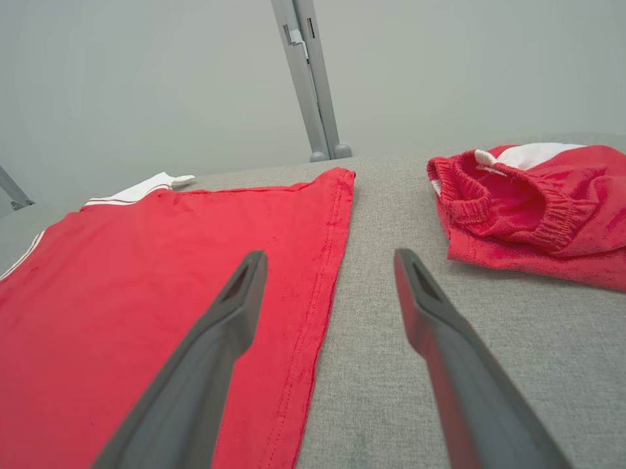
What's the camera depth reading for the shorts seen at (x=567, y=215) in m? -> 0.188m
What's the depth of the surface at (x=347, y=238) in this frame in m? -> 0.280m
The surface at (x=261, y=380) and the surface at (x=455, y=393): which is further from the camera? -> the surface at (x=261, y=380)
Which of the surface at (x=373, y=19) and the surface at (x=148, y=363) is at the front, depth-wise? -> the surface at (x=148, y=363)
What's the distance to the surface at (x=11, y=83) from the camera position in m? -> 0.742m
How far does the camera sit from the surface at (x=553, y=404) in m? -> 0.156m
